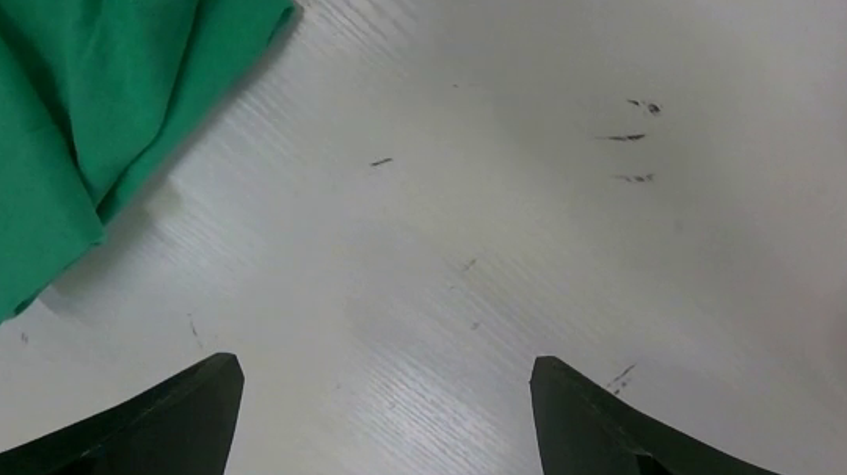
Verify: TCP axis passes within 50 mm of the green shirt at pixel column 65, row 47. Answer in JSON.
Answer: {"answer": false}
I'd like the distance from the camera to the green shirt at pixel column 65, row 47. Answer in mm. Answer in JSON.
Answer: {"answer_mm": 199}
